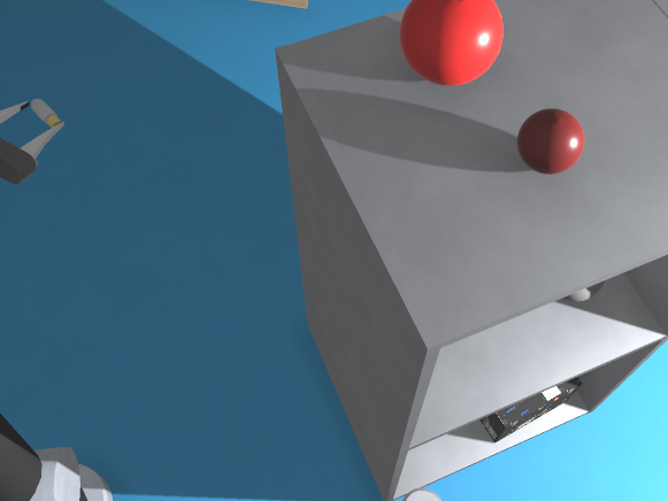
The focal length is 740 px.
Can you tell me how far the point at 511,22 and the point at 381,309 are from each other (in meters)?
0.275

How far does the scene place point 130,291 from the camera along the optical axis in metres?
1.191

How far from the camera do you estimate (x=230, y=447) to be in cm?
107.0

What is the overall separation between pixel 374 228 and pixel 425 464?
1.991 ft

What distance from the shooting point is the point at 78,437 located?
1.081m

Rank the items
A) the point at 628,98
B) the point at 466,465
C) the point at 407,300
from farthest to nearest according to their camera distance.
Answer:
the point at 466,465 → the point at 628,98 → the point at 407,300

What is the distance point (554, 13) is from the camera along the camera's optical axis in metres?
0.638

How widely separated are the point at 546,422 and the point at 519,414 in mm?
101

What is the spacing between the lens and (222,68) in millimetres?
1413

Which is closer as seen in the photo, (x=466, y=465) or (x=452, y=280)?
(x=452, y=280)

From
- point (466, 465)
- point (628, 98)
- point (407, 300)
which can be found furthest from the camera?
point (466, 465)

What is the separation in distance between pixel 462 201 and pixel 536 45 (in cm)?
17.3

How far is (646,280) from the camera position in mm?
811

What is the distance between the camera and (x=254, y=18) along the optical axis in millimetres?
1473

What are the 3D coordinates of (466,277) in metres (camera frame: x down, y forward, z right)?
(0.019, 0.518, 0.093)

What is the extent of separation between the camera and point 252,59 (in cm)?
142.3

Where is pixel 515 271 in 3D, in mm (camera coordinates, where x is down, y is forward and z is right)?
(15, 520, 129)

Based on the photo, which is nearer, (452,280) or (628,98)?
(452,280)

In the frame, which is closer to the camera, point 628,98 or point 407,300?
point 407,300

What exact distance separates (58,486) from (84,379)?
0.280 m

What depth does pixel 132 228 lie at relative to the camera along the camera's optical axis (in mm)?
1247

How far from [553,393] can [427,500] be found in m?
0.240

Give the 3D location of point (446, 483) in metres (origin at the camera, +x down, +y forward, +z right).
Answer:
(0.329, 1.042, 0.159)
